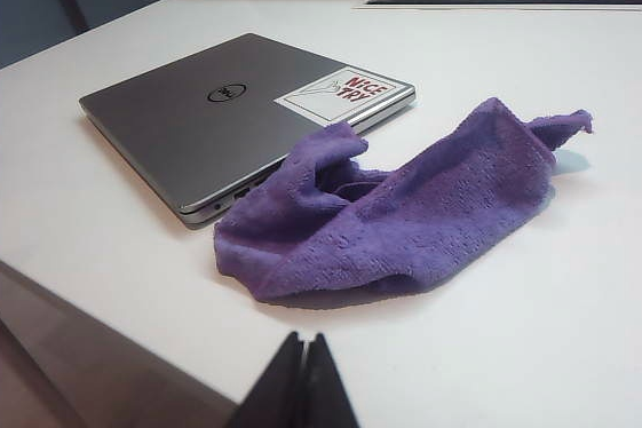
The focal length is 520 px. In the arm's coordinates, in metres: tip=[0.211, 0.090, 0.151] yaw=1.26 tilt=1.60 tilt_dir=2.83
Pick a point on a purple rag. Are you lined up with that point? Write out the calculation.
Purple rag: pixel (329, 224)
Going straight down, the gripper lands: below the image
Gap right in the image ≈ -0.029 m
Gap up in the image ≈ 0.180 m
Image right, in the arm's axes = (cos(yaw), sin(yaw)) = (cos(1.26), sin(1.26)) = (0.306, 0.952)
Image up, in the arm's axes = (-sin(yaw), cos(yaw)) = (-0.952, 0.306)
Move = gap right · image right + gap up · image up = -0.029 · (0.306, 0.952) + 0.180 · (-0.952, 0.306) = (-0.180, 0.027) m
Goal = tip + move = (0.211, 0.090) + (-0.180, 0.027) = (0.031, 0.117) m
Length of the move = √((-0.180)² + 0.027²) = 0.182 m
Lined up (within 0.02 m)? 0.182 ≥ 0.02, so no
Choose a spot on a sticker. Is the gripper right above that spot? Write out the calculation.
Sticker: pixel (339, 95)
Going straight down, the gripper lands: below the image
Gap right in the image ≈ -0.033 m
Gap up in the image ≈ 0.375 m
Image right, in the arm's axes = (cos(yaw), sin(yaw)) = (cos(1.26), sin(1.26)) = (0.306, 0.952)
Image up, in the arm's axes = (-sin(yaw), cos(yaw)) = (-0.952, 0.306)
Move = gap right · image right + gap up · image up = -0.033 · (0.306, 0.952) + 0.375 · (-0.952, 0.306) = (-0.367, 0.083) m
Goal = tip + move = (0.211, 0.090) + (-0.367, 0.083) = (-0.156, 0.173) m
Length of the move = √((-0.367)² + 0.083²) = 0.376 m
Lined up (within 0.02 m)? 0.376 ≥ 0.02, so no
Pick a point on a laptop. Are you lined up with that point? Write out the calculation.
Laptop: pixel (206, 124)
Going straight down, the gripper lands: below the image
Gap right in the image ≈ -0.156 m
Gap up in the image ≈ 0.358 m
Image right, in the arm's axes = (cos(yaw), sin(yaw)) = (cos(1.26), sin(1.26)) = (0.306, 0.952)
Image up, in the arm's axes = (-sin(yaw), cos(yaw)) = (-0.952, 0.306)
Move = gap right · image right + gap up · image up = -0.156 · (0.306, 0.952) + 0.358 · (-0.952, 0.306) = (-0.389, -0.039) m
Goal = tip + move = (0.211, 0.090) + (-0.389, -0.039) = (-0.178, 0.051) m
Length of the move = √((-0.389)² + (-0.039)²) = 0.391 m
Lined up (within 0.02 m)? 0.391 ≥ 0.02, so no
